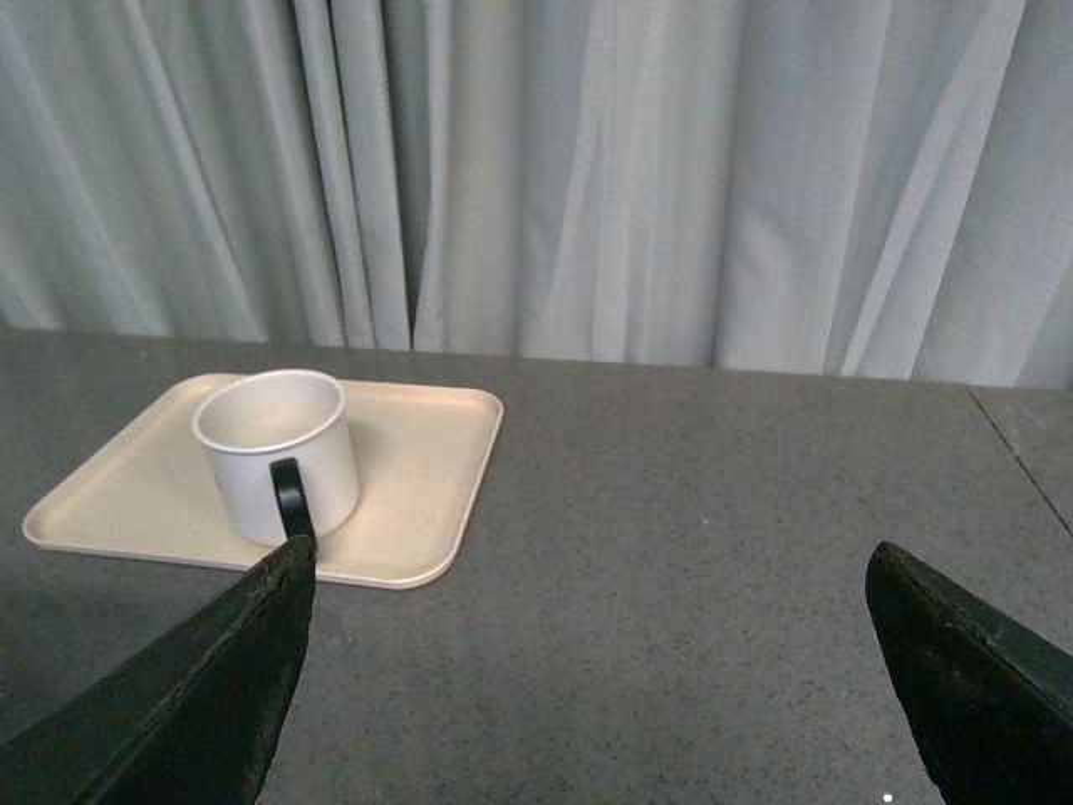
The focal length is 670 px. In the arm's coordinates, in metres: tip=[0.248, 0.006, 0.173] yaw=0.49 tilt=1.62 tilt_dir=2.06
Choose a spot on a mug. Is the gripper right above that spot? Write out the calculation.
Mug: pixel (292, 451)
Going straight down, the gripper lands: below the picture
Error right in the picture ~ -0.159 m
Error up in the picture ~ 0.264 m
Picture right, in the arm's axes = (cos(yaw), sin(yaw)) = (cos(0.49), sin(0.49)) = (0.882, 0.471)
Picture up, in the arm's axes = (-sin(yaw), cos(yaw)) = (-0.471, 0.882)
Move = error right * picture right + error up * picture up = -0.159 * (0.882, 0.471) + 0.264 * (-0.471, 0.882) = (-0.265, 0.158) m
Target = tip + move = (0.248, 0.006) + (-0.265, 0.158) = (-0.017, 0.164) m
Distance to move = sqrt((-0.265)**2 + 0.158**2) = 0.309 m
Lined up (within 0.02 m)? 0.309 >= 0.02, so no
